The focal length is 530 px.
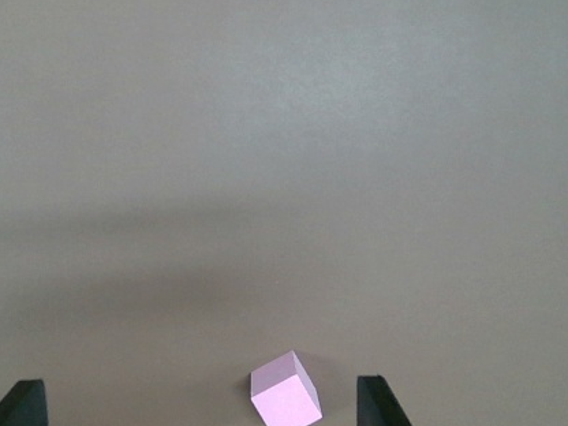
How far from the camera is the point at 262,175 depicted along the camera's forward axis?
617mm

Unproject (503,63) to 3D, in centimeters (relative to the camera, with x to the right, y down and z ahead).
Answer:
(24.8, -17.0, 61.4)

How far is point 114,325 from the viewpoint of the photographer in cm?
63.3

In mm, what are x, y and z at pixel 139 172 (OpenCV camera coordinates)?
(-170, -47, 608)

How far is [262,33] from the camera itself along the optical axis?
59.2cm

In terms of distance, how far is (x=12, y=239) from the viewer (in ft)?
2.003

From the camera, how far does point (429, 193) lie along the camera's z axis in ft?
2.074

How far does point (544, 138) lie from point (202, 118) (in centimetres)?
39.4

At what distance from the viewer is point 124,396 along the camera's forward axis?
64.8cm

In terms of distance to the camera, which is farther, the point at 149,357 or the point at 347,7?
the point at 149,357

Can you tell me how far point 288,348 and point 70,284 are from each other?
0.905 ft

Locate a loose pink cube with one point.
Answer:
(287, 393)

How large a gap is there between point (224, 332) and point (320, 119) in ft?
0.914

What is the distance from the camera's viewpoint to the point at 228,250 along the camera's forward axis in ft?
2.060

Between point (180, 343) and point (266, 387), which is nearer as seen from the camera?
point (266, 387)

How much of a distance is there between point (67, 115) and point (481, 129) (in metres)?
0.480

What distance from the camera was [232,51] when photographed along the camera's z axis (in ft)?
1.946
